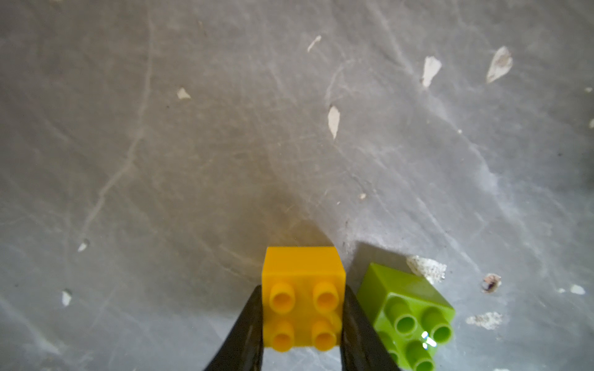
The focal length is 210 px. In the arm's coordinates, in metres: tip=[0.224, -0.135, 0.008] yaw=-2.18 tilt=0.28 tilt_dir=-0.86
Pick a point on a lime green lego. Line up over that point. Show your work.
Lime green lego: at (409, 313)
Going straight down, the gripper lands at: (299, 297)
Error right in the image ≈ 0.041 m
Error up in the image ≈ 0.006 m, ignoring height (the point only appears below the landing spot because of the viewpoint)
Image right, in the arm's axes = (cos(yaw), sin(yaw)) = (cos(-2.18), sin(-2.18)) = (-0.572, -0.820)
Image up, in the arm's axes = (-sin(yaw), cos(yaw)) = (0.820, -0.572)
Move = error right * image right + error up * image up = 0.041 * (-0.572, -0.820) + 0.006 * (0.820, -0.572) = (-0.019, -0.037) m
New position = tip + move = (0.224, -0.135) + (-0.019, -0.037) = (0.205, -0.172) m
Distance to move = sqrt((-0.019)^2 + (-0.037)^2) = 0.042 m
Lined up before the move (within 0.02 m)? 0.042 >= 0.02, so no
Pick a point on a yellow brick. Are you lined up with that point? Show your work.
Yellow brick: at (304, 276)
Going straight down, the gripper lands at: (299, 297)
Error right in the image ≈ 0.001 m
Error up in the image ≈ 0.019 m
Image right, in the arm's axes = (cos(yaw), sin(yaw)) = (cos(-2.18), sin(-2.18)) = (-0.572, -0.820)
Image up, in the arm's axes = (-sin(yaw), cos(yaw)) = (0.820, -0.572)
Move = error right * image right + error up * image up = 0.001 * (-0.572, -0.820) + 0.019 * (0.820, -0.572) = (0.015, -0.012) m
New position = tip + move = (0.224, -0.135) + (0.015, -0.012) = (0.239, -0.147) m
Distance to move = sqrt(0.015^2 + (-0.012)^2) = 0.019 m
Lined up (within 0.02 m)? 0.019 < 0.02, so yes
